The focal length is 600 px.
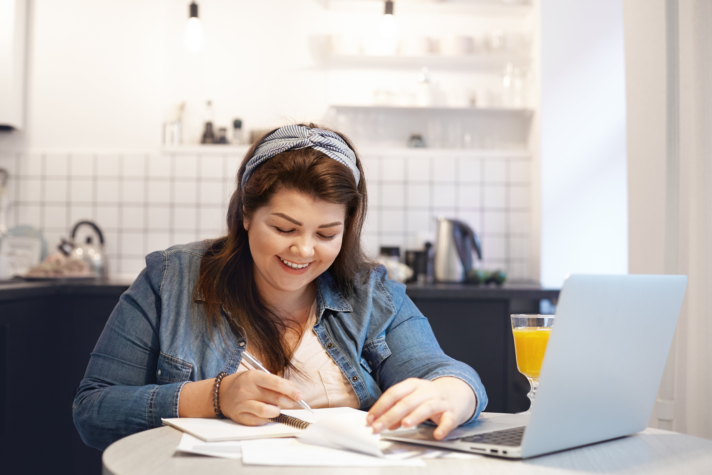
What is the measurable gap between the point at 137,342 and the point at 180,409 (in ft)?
0.70

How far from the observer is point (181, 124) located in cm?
308

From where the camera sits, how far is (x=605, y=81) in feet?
9.73

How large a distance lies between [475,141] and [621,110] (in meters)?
0.73

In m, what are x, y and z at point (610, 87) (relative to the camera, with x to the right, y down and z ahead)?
(1.27, -0.75, 2.96)

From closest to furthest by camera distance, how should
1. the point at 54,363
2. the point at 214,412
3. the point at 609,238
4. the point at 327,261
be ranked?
the point at 214,412
the point at 327,261
the point at 54,363
the point at 609,238

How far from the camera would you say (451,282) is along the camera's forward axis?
9.04ft

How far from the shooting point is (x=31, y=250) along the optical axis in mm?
2895

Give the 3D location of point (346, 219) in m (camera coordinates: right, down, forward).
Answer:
(-0.02, -0.04, 1.30)

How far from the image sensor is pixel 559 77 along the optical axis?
2.95 metres

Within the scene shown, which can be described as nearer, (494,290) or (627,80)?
(627,80)

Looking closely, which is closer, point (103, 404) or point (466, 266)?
point (103, 404)

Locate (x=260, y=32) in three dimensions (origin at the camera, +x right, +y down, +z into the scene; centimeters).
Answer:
(-51, -109, 316)

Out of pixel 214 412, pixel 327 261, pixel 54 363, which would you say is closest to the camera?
pixel 214 412

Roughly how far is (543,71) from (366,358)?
2214 mm

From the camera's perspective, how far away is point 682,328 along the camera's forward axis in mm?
1396

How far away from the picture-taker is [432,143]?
124 inches

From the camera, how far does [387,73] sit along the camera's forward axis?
10.3 ft

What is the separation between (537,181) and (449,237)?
0.59 metres

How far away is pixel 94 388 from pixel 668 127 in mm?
1365

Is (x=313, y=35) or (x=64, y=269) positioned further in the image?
(x=313, y=35)

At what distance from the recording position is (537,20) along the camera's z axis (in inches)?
117

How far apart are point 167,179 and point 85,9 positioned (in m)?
0.95
